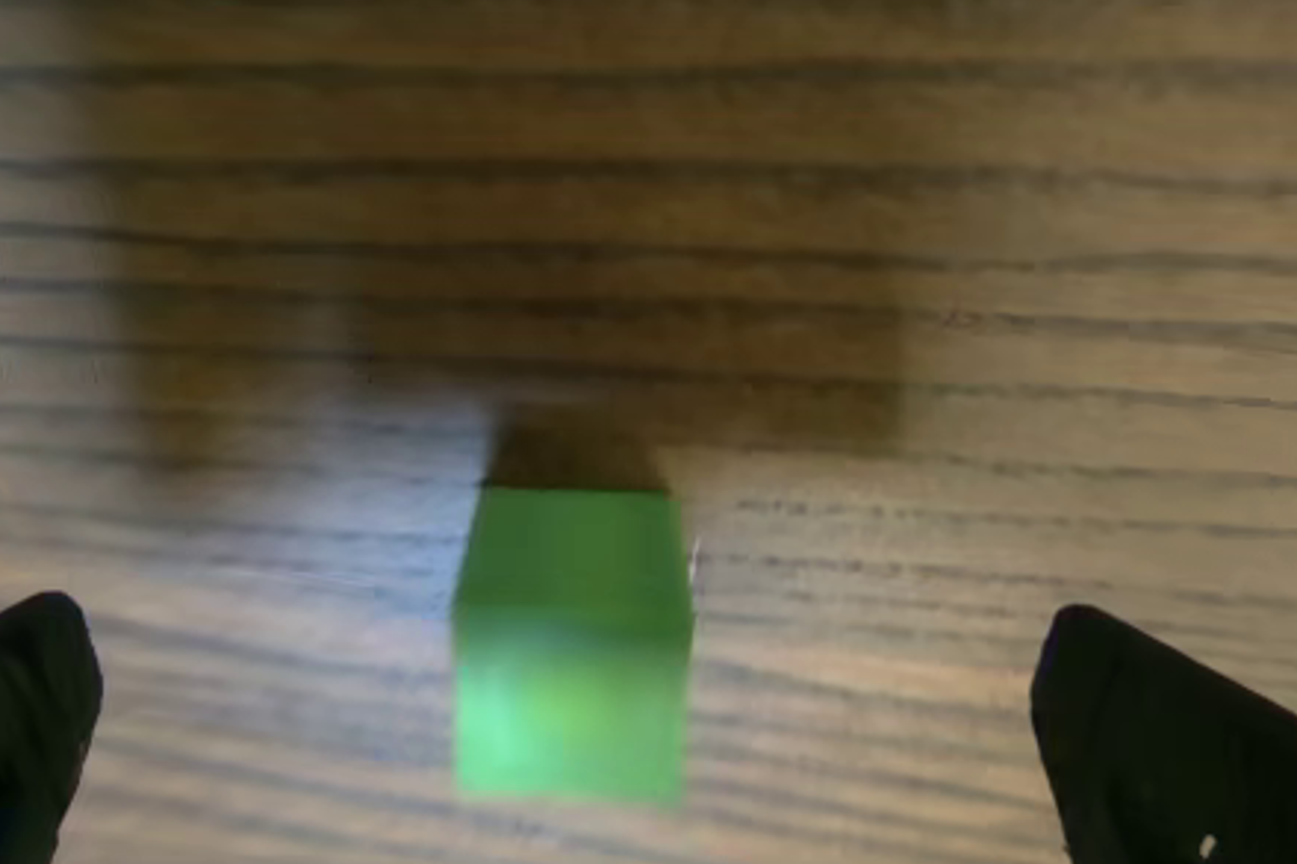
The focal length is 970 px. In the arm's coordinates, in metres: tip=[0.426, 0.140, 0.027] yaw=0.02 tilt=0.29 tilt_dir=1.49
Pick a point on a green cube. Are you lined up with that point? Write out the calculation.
Green cube: at (570, 638)
Spot straight below the gripper: (580, 476)
Error right in the picture ≈ -0.001 m
Error up in the picture ≈ -0.011 m
Picture right, in the arm's axes = (cos(yaw), sin(yaw)) = (cos(0.02), sin(0.02)) = (1.000, 0.020)
Picture up, in the arm's axes = (-sin(yaw), cos(yaw)) = (-0.020, 1.000)
Move = error right × picture right + error up × picture up = -0.001 × (1.000, 0.020) + (-0.011) × (-0.020, 1.000) = (-0.001, -0.011) m
Goal = tip + move = (0.426, 0.140) + (-0.001, -0.011) = (0.425, 0.129) m
Length of the move = √((-0.001)² + (-0.011)²) = 0.011 m
Lined up (within 0.02 m)? 0.011 < 0.02, so yes
